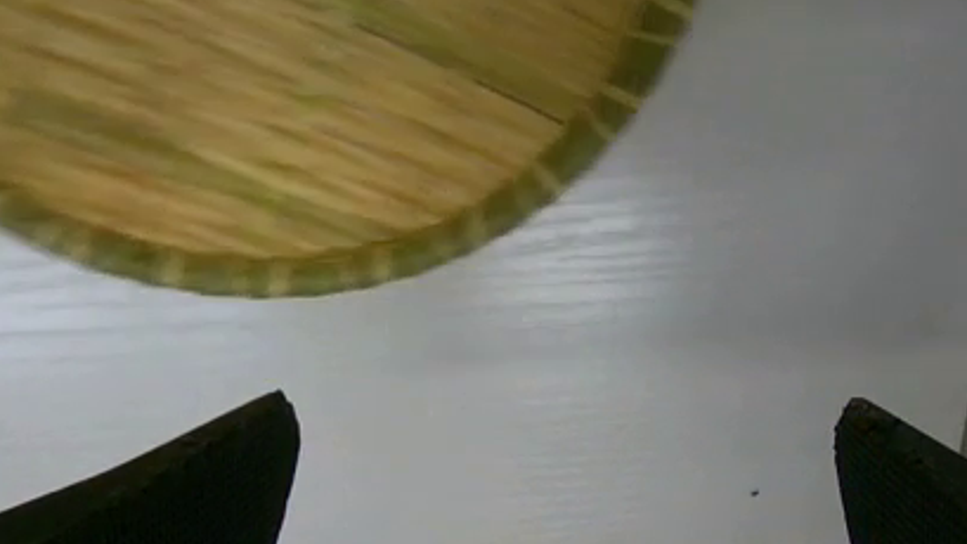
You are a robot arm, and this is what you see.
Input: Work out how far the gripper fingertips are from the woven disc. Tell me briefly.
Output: 10.6 centimeters in a straight line.
